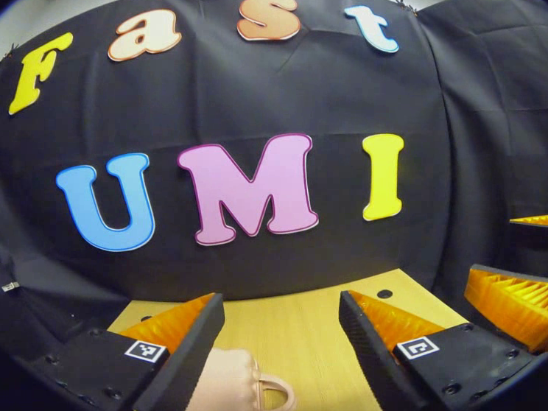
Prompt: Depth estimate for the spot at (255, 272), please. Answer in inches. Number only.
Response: 27.4

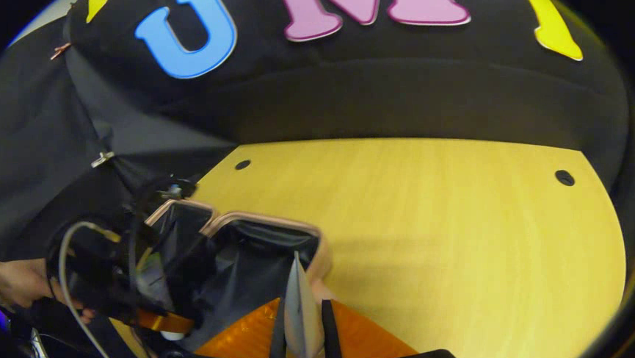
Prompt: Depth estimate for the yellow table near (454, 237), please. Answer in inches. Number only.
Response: 12.5

